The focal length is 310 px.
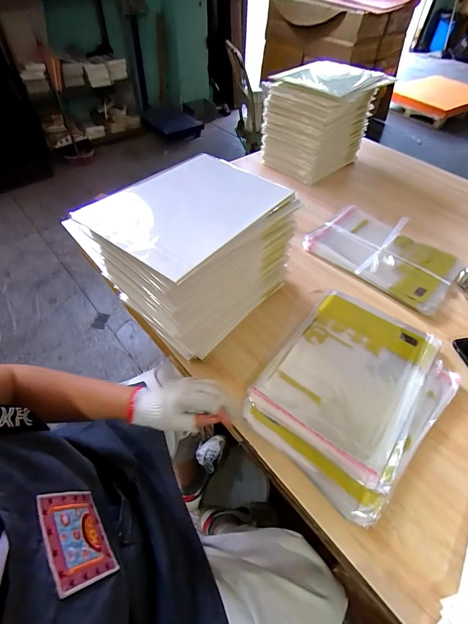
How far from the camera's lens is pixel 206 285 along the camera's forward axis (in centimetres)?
47.0

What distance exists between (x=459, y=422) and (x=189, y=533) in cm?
48.9

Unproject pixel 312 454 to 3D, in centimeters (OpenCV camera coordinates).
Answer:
(12.5, 22.5, 48.5)

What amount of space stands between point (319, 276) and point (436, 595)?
0.562 meters

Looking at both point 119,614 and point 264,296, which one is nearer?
point 119,614

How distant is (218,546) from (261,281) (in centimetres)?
48.5

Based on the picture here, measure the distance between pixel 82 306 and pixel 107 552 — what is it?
4.869 feet

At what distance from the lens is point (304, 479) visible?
1.538 feet

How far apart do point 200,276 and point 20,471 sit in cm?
29.2

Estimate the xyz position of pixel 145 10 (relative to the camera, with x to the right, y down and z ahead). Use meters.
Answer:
(-0.592, -2.026, 2.061)

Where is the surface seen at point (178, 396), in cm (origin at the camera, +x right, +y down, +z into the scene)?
(-7.9, 12.0, 43.9)

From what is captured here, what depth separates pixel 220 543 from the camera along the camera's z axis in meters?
0.549

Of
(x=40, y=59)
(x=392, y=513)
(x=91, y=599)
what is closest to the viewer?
(x=91, y=599)

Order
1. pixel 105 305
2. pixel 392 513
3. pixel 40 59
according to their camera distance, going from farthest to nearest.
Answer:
1. pixel 40 59
2. pixel 105 305
3. pixel 392 513

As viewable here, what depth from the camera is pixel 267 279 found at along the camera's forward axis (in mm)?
623

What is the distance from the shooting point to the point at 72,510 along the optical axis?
0.969ft

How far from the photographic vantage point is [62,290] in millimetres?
1630

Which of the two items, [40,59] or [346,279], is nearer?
[346,279]

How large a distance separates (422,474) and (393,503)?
0.234 feet

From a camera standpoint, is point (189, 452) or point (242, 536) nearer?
point (242, 536)

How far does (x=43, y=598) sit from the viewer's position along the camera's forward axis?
0.223 metres

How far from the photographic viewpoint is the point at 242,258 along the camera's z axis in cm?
50.0

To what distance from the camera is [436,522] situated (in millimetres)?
445
